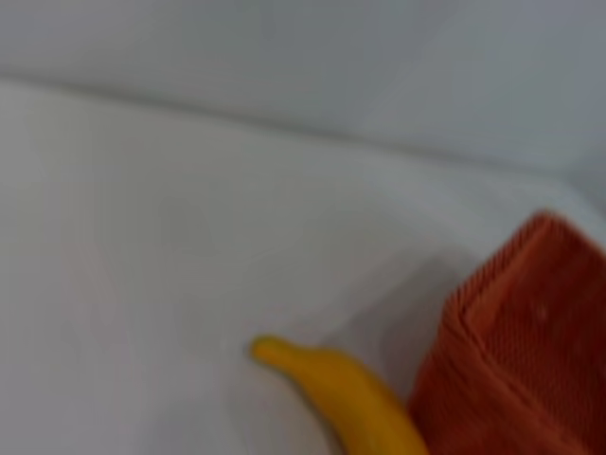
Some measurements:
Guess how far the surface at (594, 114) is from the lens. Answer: ~73.5cm.
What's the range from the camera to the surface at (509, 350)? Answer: ~45.1cm.
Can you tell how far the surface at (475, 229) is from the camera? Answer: ~62.5cm.
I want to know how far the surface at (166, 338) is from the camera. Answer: ~31.6cm.
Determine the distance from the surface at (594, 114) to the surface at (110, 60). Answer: ~59.6cm.
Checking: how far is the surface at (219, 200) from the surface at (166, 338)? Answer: ~13.5cm.
